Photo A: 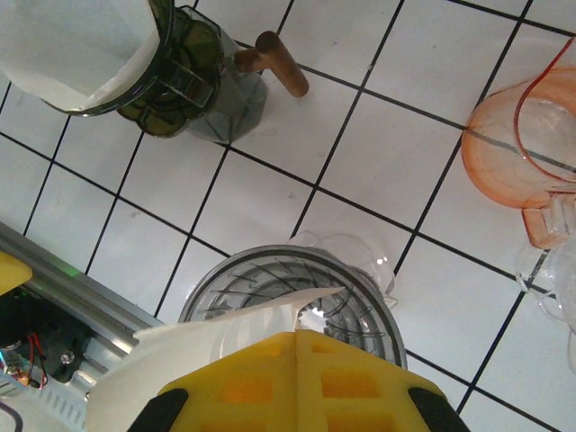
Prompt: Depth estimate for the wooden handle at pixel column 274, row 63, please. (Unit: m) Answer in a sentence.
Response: Along the camera's viewing axis, the wooden handle at pixel column 274, row 63 is 0.267 metres out.

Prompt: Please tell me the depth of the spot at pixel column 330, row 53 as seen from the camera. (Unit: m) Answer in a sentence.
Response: In this image, the depth of the spot at pixel column 330, row 53 is roughly 0.337 metres.

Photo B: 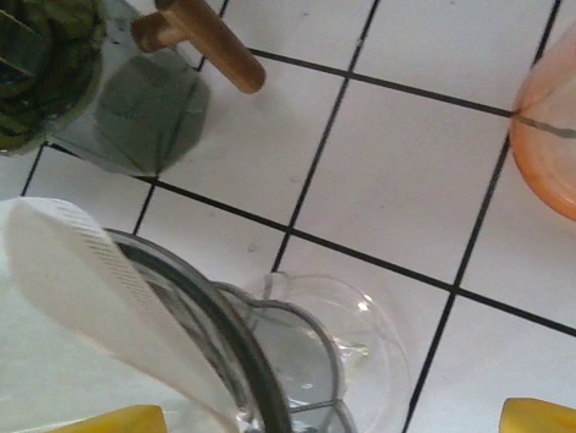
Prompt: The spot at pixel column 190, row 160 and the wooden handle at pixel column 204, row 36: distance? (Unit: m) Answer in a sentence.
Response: The wooden handle at pixel column 204, row 36 lies at a distance from the spot at pixel column 190, row 160 of about 0.092 metres.

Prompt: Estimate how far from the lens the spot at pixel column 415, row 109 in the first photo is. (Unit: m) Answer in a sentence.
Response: The spot at pixel column 415, row 109 in the first photo lies at roughly 0.318 metres from the camera.

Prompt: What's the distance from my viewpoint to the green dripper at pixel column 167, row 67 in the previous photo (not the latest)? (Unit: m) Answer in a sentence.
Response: The distance from the camera to the green dripper at pixel column 167, row 67 in the previous photo (not the latest) comes out to 0.192 metres.

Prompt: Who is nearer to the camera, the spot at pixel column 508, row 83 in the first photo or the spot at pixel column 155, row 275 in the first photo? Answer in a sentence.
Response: For the spot at pixel column 508, row 83 in the first photo versus the spot at pixel column 155, row 275 in the first photo, closer to the camera is the spot at pixel column 508, row 83 in the first photo.

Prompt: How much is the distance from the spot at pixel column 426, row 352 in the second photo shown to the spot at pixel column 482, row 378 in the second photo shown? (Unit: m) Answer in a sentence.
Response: distance from the spot at pixel column 426, row 352 in the second photo shown to the spot at pixel column 482, row 378 in the second photo shown is roughly 0.031 metres

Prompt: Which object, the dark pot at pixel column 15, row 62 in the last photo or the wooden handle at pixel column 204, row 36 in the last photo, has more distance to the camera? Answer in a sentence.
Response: Checking the dark pot at pixel column 15, row 62 in the last photo against the wooden handle at pixel column 204, row 36 in the last photo, the farther from the camera turns out to be the wooden handle.

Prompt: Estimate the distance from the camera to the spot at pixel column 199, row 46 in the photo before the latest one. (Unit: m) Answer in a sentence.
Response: The scene depth at the spot at pixel column 199, row 46 in the photo before the latest one is 0.258 metres.

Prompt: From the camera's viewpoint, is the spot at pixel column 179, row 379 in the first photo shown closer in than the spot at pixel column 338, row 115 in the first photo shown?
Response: yes

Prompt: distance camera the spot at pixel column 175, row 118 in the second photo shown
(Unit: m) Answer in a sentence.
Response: The range from the camera to the spot at pixel column 175, row 118 in the second photo shown is 0.312 metres.

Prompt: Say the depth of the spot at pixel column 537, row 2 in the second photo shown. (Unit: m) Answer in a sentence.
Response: Measured from the camera, the spot at pixel column 537, row 2 in the second photo shown is 0.266 metres away.

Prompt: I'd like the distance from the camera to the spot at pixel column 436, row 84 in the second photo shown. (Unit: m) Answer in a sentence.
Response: The depth of the spot at pixel column 436, row 84 in the second photo shown is 0.275 metres.

